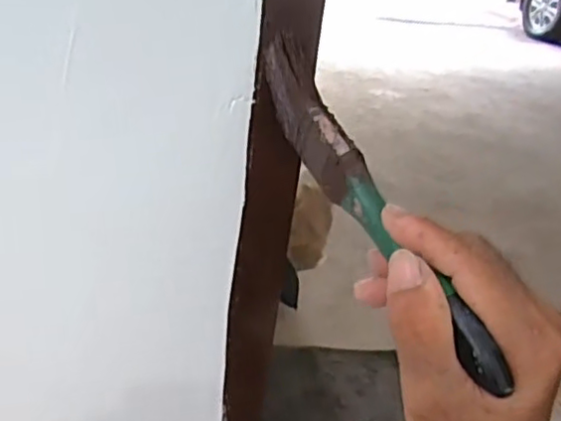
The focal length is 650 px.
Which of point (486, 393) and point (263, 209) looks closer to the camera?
point (486, 393)

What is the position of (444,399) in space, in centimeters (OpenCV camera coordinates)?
(6.5, 7.5, 26.1)

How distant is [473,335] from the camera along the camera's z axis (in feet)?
0.856

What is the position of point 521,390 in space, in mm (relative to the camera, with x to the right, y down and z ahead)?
(94, 70, 256)

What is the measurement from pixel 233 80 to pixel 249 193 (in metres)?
0.065

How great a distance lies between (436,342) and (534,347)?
3.7 centimetres

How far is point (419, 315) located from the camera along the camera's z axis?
259mm

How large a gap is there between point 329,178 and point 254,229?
0.083 m

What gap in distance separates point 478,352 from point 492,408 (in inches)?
0.88

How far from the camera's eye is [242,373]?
1.426 ft

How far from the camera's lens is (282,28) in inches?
13.12

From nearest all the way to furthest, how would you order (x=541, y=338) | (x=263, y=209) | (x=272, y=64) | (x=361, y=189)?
(x=541, y=338), (x=361, y=189), (x=272, y=64), (x=263, y=209)

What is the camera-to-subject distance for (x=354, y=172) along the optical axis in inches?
12.00

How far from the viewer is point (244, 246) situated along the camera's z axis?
390 millimetres

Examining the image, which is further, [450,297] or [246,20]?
[246,20]

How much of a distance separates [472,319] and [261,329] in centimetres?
18.8

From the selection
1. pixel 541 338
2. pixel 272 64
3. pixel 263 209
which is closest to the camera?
pixel 541 338

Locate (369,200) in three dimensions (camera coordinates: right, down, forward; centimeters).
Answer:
(4.1, -0.5, 30.1)

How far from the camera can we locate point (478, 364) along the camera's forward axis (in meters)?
0.259

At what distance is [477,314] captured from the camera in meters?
0.262

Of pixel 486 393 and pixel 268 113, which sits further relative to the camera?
pixel 268 113

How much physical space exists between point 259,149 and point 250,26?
6.7 centimetres

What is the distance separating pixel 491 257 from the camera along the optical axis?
0.872 ft
